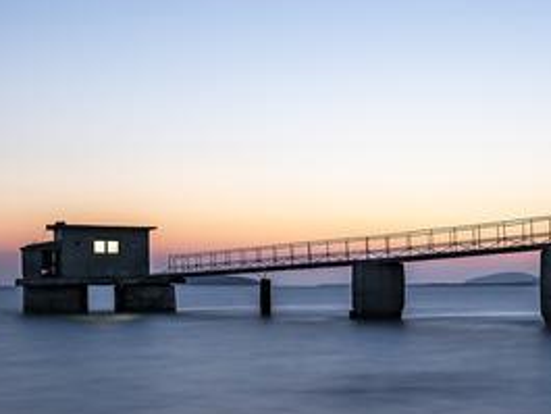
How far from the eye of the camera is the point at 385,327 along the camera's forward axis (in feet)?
150

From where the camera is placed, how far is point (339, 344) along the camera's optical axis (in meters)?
35.5

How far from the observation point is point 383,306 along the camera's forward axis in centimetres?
5144

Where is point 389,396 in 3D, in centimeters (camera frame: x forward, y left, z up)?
(1934, -251, -417)

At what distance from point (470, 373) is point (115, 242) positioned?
125 feet

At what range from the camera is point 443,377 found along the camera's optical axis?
74.8 ft

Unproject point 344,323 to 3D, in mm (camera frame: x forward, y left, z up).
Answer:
(52076, -4023, -6832)

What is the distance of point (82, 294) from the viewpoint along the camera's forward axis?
210 feet

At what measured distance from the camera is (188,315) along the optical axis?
70559mm

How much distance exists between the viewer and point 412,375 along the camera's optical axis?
23.6 metres

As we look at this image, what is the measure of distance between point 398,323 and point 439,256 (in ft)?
24.8

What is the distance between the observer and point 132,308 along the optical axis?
216ft

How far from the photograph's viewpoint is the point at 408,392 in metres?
20.0

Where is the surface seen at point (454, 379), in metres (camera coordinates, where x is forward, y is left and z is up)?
(22.22, -4.54, -4.40)

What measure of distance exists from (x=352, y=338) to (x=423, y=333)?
171 inches
